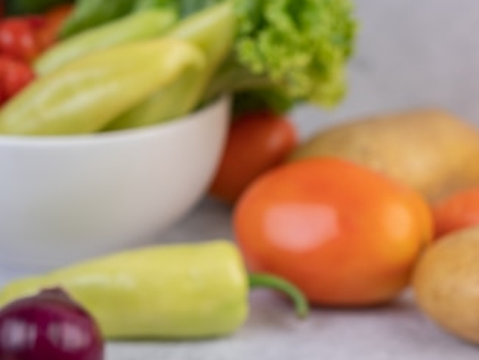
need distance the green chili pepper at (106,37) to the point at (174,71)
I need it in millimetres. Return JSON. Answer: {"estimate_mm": 56}
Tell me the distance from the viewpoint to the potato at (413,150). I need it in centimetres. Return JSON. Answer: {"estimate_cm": 93.6}
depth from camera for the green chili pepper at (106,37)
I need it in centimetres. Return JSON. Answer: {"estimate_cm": 89.8}
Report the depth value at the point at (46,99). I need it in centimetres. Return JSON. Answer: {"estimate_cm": 85.8}
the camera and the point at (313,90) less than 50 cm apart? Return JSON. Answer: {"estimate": false}
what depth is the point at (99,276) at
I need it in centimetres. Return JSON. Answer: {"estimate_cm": 82.8}
